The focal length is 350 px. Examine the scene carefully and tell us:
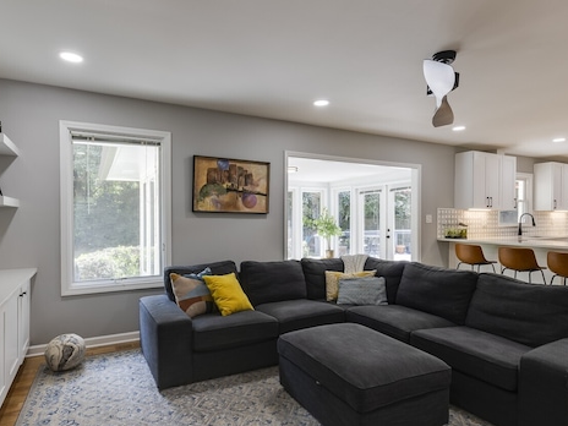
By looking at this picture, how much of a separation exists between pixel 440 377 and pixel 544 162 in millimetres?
7252

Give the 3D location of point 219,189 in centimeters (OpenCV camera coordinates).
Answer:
(-75, -27, 409)

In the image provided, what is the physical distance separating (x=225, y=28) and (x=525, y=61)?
238 cm

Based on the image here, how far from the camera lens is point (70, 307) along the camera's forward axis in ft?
11.1

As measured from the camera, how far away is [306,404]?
2.36 m

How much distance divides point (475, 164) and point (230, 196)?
4.27m

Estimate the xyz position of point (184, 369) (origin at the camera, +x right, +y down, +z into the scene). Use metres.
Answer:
(-0.79, 1.23, 2.73)

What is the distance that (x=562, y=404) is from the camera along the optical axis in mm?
1937

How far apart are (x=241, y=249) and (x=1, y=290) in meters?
2.43

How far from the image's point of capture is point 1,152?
305 centimetres

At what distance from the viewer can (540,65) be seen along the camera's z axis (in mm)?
3018

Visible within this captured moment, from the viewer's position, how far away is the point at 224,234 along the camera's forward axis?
13.7 feet

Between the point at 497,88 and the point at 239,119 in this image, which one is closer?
the point at 497,88

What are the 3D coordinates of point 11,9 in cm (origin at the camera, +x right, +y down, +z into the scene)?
(-166, -123, 212)

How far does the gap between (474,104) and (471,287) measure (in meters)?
2.12

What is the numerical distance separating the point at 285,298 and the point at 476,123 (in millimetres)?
3431

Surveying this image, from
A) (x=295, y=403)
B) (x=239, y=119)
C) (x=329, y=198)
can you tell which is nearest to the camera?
(x=295, y=403)

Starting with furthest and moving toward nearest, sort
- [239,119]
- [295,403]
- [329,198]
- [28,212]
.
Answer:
1. [329,198]
2. [239,119]
3. [28,212]
4. [295,403]

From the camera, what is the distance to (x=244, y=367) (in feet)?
9.76

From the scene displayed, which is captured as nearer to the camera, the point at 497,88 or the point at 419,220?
the point at 497,88

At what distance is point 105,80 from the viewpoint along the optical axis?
10.5ft

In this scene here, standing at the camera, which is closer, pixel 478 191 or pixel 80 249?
pixel 80 249

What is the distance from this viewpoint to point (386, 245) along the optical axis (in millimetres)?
8192
